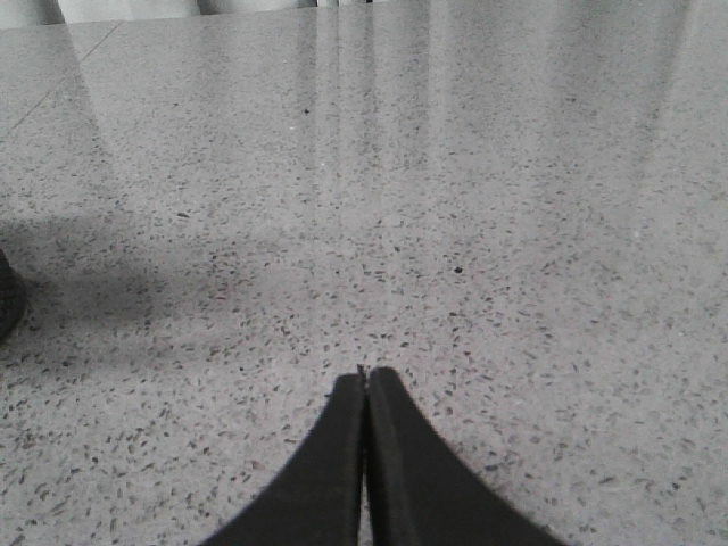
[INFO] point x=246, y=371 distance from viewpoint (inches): 7.0
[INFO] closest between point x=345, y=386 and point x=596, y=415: point x=345, y=386
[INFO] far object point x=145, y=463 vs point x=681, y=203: point x=681, y=203
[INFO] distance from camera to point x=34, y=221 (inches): 10.2
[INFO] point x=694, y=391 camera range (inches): 6.4
